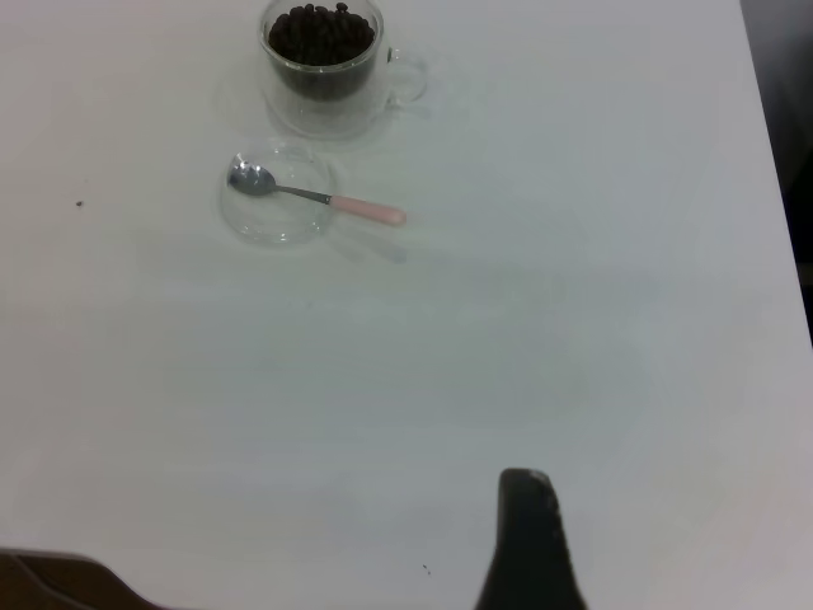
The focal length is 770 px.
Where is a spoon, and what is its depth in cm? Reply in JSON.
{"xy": [249, 178], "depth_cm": 56.7}
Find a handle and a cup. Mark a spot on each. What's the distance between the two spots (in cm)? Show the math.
Handle: at (376, 212), depth ~ 55.4 cm
Cup: at (328, 102), depth ~ 56.8 cm
Gap in the image plane ~ 9.0 cm
Depth gap = 56.8 - 55.4 = 1.4 cm
Straight-line distance = sqrt(gap in the image plane**2 + depth gap**2) = sqrt(9.0**2 + 1.4**2) = 9.1 cm
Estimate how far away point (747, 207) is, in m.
0.568
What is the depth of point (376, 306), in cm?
52.0
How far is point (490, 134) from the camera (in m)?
0.596
